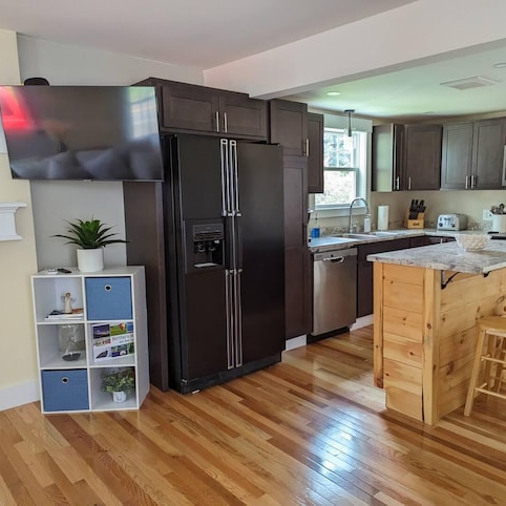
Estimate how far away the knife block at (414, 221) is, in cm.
589.1
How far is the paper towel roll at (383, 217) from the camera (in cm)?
564.8
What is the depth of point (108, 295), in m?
2.99
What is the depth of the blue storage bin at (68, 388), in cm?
298.6
